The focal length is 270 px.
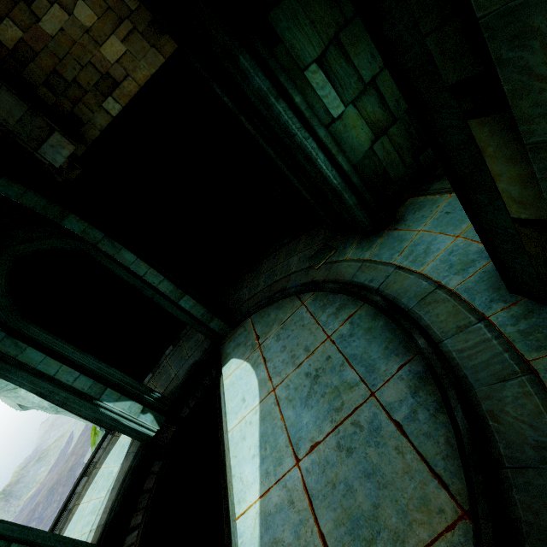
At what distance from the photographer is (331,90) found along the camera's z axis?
5.76m

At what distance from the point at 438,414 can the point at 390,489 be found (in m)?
1.06

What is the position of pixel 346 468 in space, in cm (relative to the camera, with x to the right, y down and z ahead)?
(100, 267, 374)

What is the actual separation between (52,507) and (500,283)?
6071cm

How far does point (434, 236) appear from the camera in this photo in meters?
5.37

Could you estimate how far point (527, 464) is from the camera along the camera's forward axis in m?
2.58

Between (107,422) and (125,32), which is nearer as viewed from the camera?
(125,32)

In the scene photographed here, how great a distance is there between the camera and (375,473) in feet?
11.4

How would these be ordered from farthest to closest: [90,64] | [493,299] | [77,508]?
[77,508]
[90,64]
[493,299]

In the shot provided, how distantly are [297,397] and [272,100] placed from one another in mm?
5729

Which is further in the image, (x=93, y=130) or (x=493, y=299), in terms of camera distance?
(x=93, y=130)

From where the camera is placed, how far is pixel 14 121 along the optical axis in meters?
5.71

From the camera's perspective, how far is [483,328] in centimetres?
364

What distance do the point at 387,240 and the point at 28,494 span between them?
80477 mm

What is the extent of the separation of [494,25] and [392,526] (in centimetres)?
439

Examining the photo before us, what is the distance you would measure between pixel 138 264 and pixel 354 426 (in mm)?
6559

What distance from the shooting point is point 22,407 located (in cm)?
1185

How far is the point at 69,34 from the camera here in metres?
5.86

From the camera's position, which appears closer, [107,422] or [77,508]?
[107,422]

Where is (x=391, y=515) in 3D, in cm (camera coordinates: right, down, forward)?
(132, 273, 308)

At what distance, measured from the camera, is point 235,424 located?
5887 mm

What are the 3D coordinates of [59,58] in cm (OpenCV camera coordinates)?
(-465, -467, 594)

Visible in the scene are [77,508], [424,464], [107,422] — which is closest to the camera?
[424,464]
